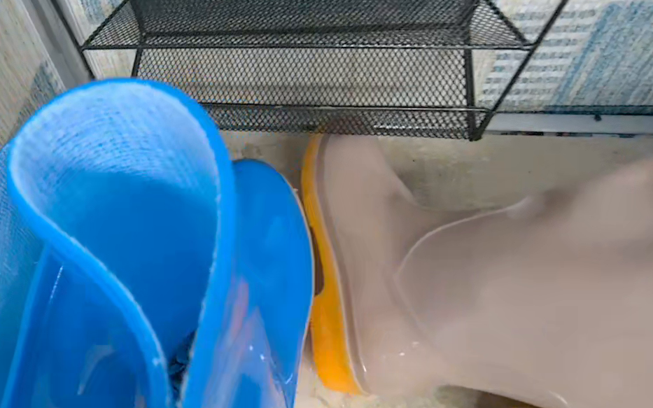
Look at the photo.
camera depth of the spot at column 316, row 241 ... 40.6 cm
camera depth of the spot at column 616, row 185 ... 35.2 cm
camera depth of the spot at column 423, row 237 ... 37.8 cm
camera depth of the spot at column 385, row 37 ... 49.9 cm
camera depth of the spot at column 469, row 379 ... 35.0 cm
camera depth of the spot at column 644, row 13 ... 51.0 cm
